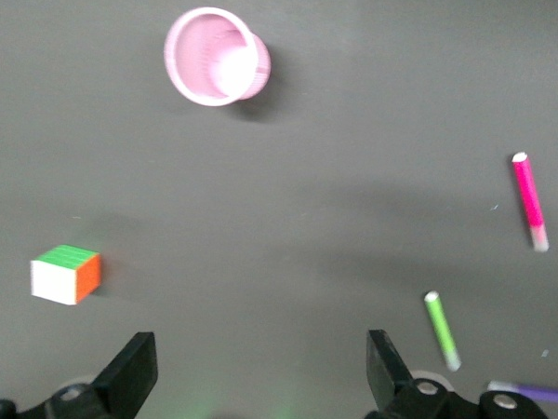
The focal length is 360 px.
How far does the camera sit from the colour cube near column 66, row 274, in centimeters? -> 51.0 centimeters from the camera.
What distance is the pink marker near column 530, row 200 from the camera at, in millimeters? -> About 432 millimeters.
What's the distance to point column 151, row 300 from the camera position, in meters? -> Approximately 0.571 meters.
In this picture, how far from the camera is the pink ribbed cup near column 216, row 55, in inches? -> About 17.4 inches from the camera.
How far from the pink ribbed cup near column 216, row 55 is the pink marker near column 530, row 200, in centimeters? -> Roughly 42.3 centimeters.
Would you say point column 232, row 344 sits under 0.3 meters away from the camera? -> No
